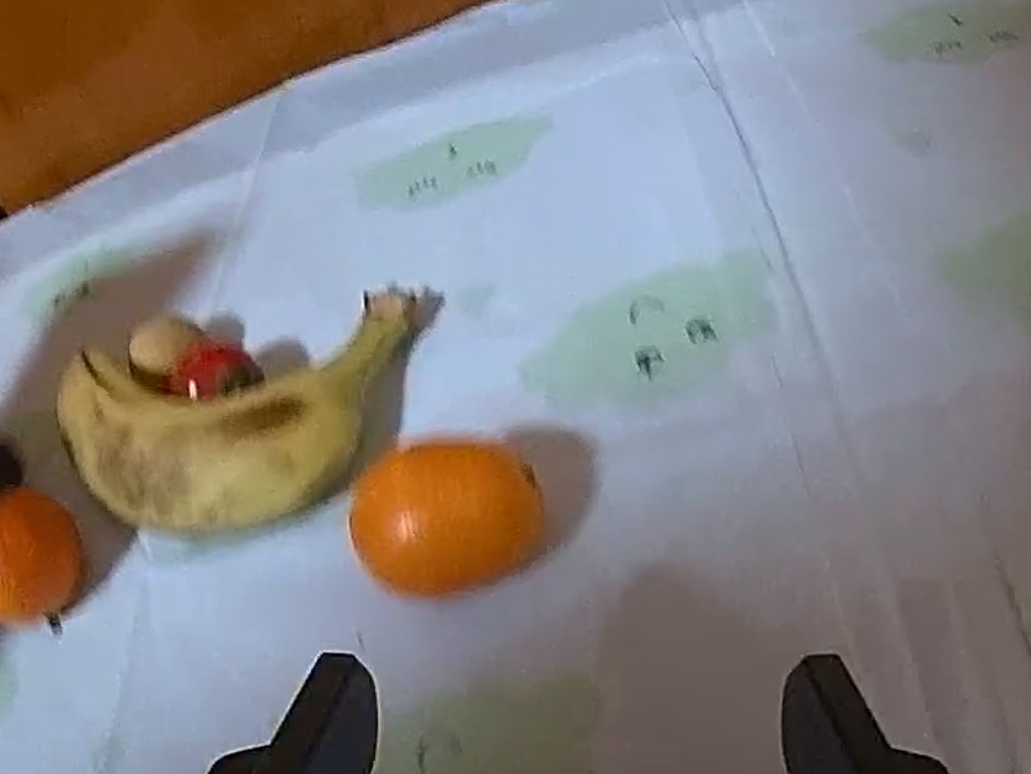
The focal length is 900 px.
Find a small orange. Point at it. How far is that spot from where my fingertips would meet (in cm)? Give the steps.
Where the fingertips would meet: at (584, 679), depth ≈ 12.9 cm
Small orange: at (447, 517), depth ≈ 17.3 cm
Ahead = object depth − fingertip depth = 17.3 − 12.9 = 4.4 cm
Right of the fingertips ≈ -2.6 cm
Down from the fingertips ≈ -2.0 cm
Straight-line distance = √(ahead² + right² + down²) = √(4.4² + (-2.6)² + (-2.0)²) = 5.5 cm
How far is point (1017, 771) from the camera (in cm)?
13.3
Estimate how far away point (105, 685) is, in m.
0.204
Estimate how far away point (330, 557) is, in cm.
20.9
